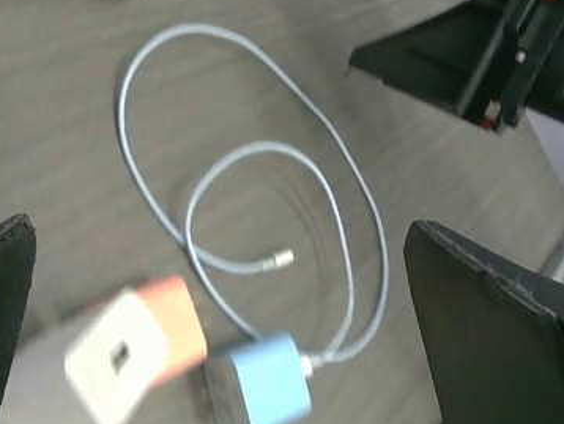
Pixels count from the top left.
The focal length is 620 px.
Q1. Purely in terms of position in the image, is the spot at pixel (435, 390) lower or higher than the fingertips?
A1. Lower

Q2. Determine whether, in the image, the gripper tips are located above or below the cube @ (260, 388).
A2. Above

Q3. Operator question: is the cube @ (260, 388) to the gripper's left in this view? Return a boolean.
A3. False

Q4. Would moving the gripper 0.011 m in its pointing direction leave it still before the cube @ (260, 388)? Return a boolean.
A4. True

